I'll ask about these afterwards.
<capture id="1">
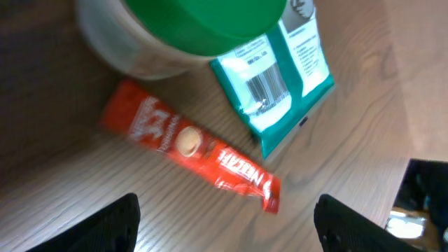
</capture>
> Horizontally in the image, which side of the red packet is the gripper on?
right
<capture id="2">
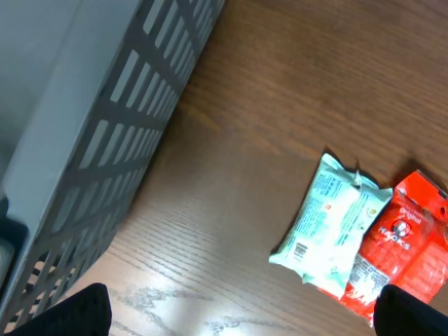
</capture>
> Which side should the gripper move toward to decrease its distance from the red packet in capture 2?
right
